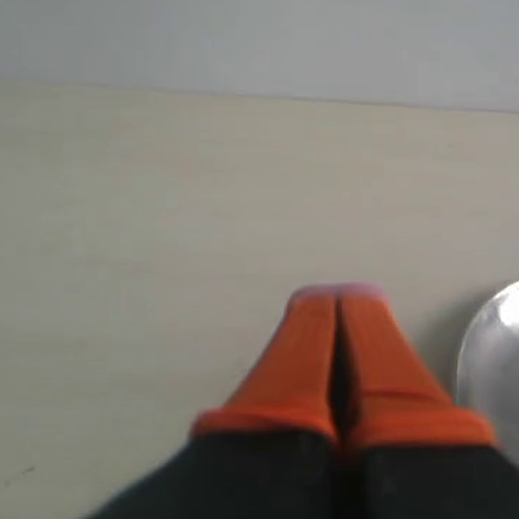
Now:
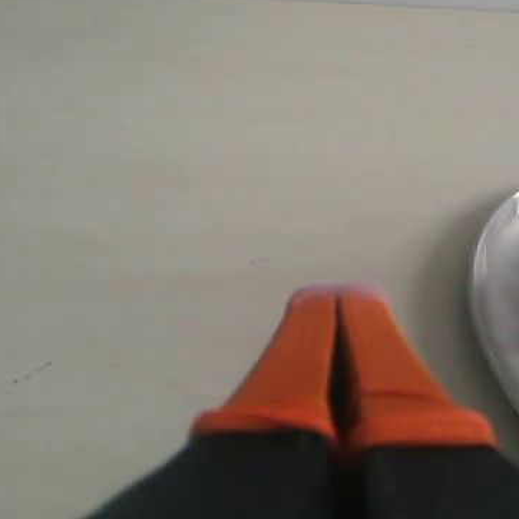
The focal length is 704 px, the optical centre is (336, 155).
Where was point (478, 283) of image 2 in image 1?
[461, 383]
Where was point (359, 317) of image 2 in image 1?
on the gripper
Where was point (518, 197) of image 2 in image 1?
[499, 297]
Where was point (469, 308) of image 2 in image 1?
hidden
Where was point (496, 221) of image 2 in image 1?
[479, 321]
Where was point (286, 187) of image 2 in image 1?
[272, 286]
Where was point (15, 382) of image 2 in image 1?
out of view
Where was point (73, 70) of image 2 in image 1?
[68, 171]
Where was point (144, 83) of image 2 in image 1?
[136, 183]
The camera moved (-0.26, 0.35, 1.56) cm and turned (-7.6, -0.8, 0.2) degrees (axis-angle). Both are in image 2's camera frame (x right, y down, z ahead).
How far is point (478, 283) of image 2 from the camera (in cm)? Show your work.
Match in image 1: (461, 383)
Lens distortion: small
Corrected for the turn = (461, 383) rotated by (7.6, 0.8, -0.2) degrees = (467, 284)
Parallax in x = 467 − 478 = -11 px
Pixels from centre = 467 − 336 = 131 px
Depth = (focal length × move right − pixels from centre × move ahead) / parallax = (704 × (-0.26) − 131 × 1.56) / (-11) = (-183.04 − 204.36) / (-11) = -387.4 / (-11) = 35.2 cm
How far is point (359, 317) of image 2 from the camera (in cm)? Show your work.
Match in image 1: it moves with the camera, so can't triangulate
Estimated depth ≈ 10.6 cm
